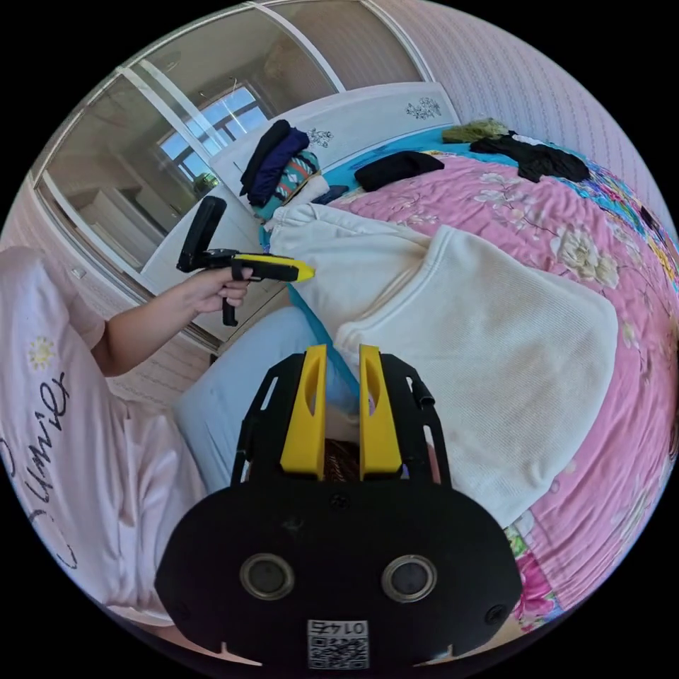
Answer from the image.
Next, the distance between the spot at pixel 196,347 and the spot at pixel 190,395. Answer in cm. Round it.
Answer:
147 cm.
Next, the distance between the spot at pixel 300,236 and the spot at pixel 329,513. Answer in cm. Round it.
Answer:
53 cm.
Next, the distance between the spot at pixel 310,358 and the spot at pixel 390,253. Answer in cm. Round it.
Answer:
28 cm.
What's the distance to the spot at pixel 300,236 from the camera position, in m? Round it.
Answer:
0.45 m.
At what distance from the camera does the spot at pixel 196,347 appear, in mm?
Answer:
1416 mm.
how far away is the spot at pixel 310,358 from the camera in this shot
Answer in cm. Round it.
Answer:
10 cm.
